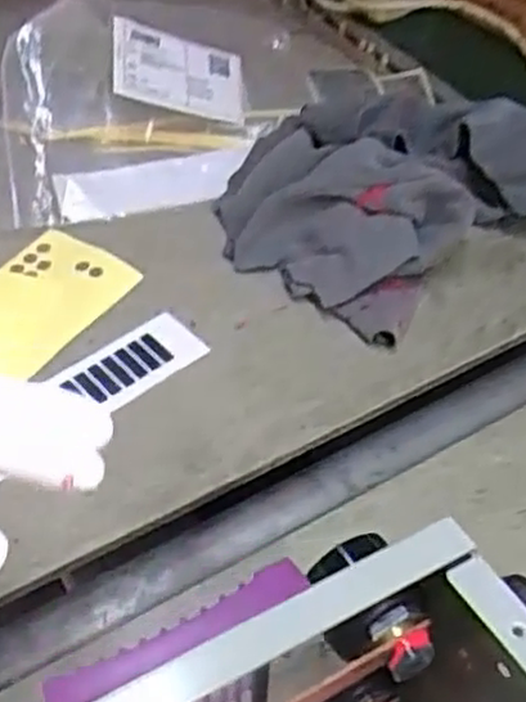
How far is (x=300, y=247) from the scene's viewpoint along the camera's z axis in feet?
1.97

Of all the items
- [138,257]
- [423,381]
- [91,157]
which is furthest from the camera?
[91,157]

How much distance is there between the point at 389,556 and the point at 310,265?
1.100ft

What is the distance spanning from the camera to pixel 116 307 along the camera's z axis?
0.57 m

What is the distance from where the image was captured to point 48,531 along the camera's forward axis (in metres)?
0.45

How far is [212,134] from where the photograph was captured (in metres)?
0.70

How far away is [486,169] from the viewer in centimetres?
62.3

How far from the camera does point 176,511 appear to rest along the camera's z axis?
47.2 centimetres

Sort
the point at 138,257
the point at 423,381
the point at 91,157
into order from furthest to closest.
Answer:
the point at 91,157 > the point at 138,257 > the point at 423,381

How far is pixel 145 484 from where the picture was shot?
0.48 m

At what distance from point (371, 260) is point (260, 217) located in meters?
0.09

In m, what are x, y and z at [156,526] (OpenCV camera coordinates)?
(-0.059, 0.097, 0.467)

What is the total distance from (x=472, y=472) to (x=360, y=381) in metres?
0.09

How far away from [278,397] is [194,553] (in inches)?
4.41

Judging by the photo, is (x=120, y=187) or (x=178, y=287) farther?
(x=120, y=187)

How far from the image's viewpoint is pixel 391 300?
22.62 inches

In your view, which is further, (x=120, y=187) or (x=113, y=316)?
(x=120, y=187)

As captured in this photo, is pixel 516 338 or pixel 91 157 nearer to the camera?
pixel 516 338

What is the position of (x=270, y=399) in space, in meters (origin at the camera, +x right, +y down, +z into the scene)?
(0.005, 0.030, 0.528)

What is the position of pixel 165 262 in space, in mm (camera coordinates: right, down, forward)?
(-69, -61, 611)

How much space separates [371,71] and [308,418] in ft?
1.41

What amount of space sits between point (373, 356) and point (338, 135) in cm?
18.6

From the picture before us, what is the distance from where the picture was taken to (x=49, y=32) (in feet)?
2.16
